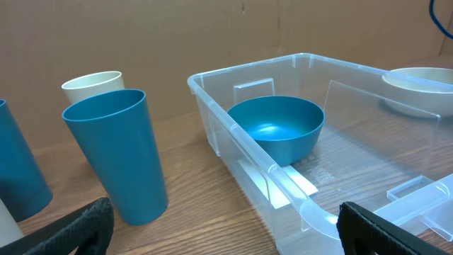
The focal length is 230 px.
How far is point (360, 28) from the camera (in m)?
0.699
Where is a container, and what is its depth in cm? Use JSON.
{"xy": [378, 163], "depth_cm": 36.3}
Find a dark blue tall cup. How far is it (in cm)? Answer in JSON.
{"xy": [107, 120], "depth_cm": 22.9}
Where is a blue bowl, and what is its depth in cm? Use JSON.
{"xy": [280, 120], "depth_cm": 46.6}
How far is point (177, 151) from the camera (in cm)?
46.6
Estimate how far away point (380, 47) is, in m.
0.756
